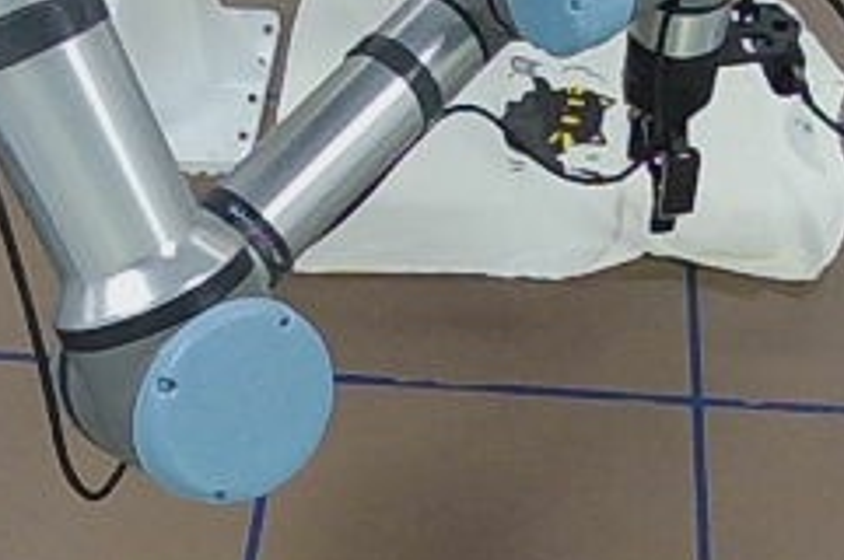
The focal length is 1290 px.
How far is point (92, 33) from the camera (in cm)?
64.5
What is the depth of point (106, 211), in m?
0.668
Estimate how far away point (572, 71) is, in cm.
149.9
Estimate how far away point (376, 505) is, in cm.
116.5
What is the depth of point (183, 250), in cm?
68.7
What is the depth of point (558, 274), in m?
1.326
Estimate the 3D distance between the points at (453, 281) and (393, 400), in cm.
15.7
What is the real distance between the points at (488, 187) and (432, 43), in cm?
48.0
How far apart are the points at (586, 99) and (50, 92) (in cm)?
92.1
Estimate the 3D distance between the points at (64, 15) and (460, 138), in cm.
83.1
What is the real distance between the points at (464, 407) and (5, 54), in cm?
66.5
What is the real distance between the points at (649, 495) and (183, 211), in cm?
60.9
